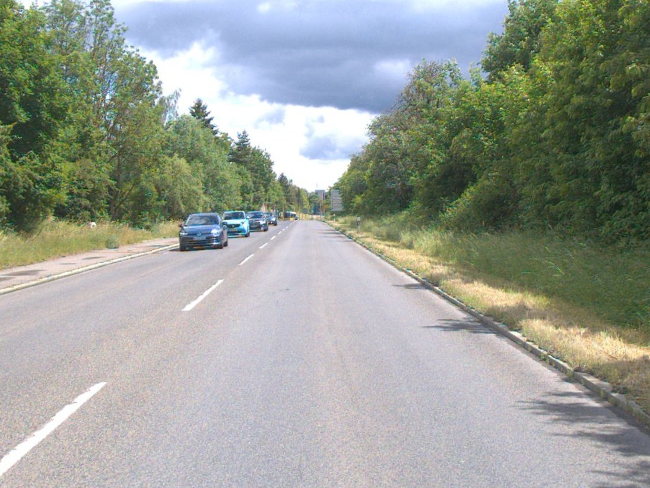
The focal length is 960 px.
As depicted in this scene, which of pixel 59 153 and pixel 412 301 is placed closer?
pixel 412 301

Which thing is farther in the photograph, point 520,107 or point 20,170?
point 20,170

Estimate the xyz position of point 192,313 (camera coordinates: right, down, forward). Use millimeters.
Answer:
(-1957, 973, 14165)

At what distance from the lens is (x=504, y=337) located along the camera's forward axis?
11856 millimetres

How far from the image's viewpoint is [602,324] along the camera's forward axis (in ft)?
41.9

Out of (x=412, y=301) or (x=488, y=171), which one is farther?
(x=488, y=171)

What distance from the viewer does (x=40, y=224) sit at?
45.5 metres

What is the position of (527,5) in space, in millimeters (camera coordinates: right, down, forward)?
(10639, -11966, 49927)

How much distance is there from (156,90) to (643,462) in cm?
5976

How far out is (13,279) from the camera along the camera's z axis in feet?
73.8

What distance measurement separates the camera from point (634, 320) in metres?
13.3

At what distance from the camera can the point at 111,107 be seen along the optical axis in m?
56.9

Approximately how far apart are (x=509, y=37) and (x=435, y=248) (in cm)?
1978

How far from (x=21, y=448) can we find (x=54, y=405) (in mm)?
1352

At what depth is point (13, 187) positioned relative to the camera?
3682cm

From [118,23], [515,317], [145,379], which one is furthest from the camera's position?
[118,23]

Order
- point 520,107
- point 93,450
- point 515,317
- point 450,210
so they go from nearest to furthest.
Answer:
point 93,450 < point 515,317 < point 520,107 < point 450,210

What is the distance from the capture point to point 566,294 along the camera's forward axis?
1698cm

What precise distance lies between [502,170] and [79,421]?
30.5 metres

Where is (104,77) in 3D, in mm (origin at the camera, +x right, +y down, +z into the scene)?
(-12996, -9372, 56431)

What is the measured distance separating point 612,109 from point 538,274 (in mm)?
3968

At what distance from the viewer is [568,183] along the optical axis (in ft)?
76.0

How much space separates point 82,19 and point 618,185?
45.5 m
